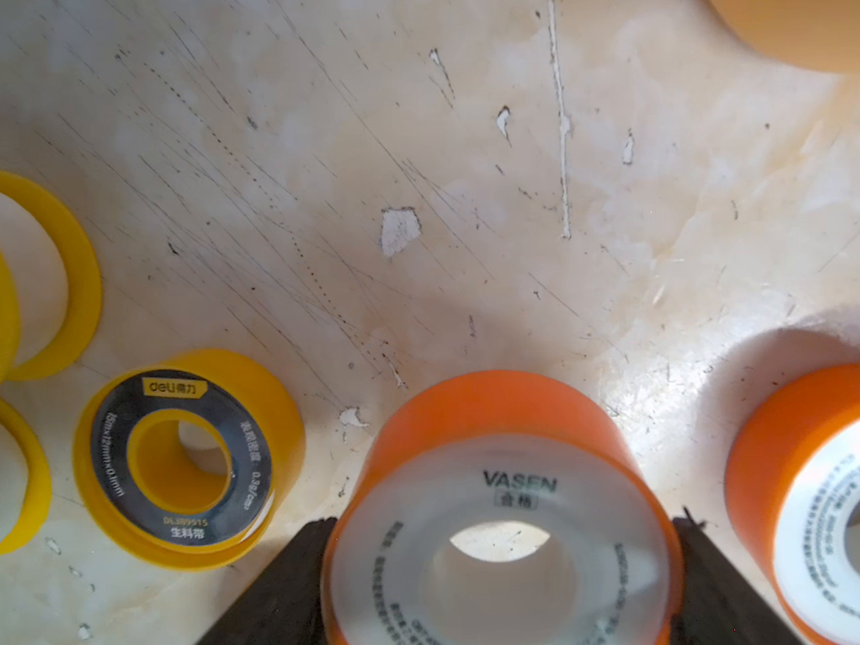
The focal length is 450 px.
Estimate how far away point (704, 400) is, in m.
0.130
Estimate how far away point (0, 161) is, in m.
0.121
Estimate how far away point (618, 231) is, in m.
0.122
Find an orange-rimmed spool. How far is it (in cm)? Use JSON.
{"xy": [423, 612], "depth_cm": 8.8}
